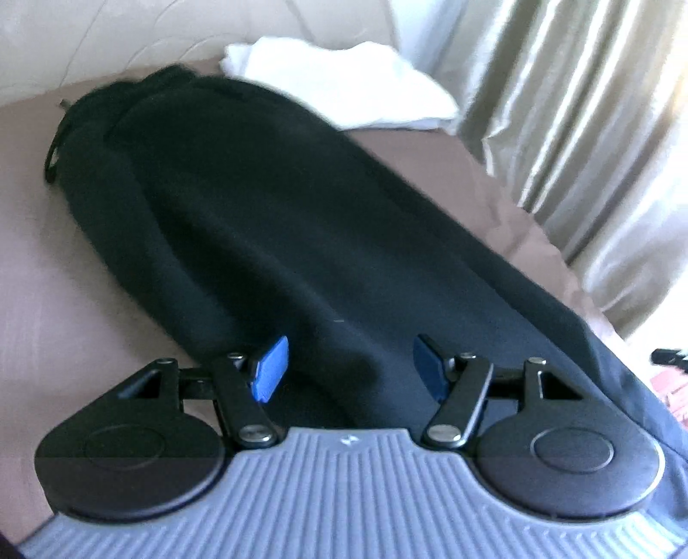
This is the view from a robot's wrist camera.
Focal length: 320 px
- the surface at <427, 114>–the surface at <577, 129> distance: 17.8 in
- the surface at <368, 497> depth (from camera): 1.9 in
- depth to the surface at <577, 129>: 21.5 in
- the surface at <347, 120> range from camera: 14.4 in
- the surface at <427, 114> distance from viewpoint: 16.8 in
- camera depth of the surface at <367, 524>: 1.7 in
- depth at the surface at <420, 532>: 1.6 in
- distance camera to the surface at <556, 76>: 19.5 in
